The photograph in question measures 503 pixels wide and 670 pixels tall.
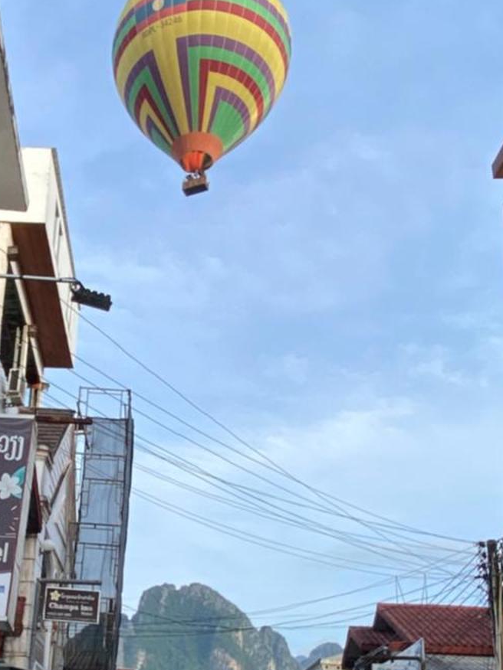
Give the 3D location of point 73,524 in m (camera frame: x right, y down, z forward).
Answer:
(-4.45, 4.73, 21.00)

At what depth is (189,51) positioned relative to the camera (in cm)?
1190

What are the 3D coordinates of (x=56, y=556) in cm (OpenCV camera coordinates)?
(-377, 427, 1612)

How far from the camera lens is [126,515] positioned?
2285 centimetres

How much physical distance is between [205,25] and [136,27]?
3.79 feet

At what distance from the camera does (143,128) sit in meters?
13.3

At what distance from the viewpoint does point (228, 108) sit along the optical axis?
40.8 feet

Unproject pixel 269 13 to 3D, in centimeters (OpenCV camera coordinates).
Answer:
(14, -403, 1234)

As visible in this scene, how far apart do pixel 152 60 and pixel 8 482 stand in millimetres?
7918

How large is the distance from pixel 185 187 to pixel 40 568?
6.05m

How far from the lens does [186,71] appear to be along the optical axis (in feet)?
39.4

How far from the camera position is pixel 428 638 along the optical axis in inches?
980

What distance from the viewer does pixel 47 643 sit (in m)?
14.0

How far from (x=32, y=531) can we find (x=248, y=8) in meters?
7.23

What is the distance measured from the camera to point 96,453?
916 inches

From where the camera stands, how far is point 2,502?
5664 mm
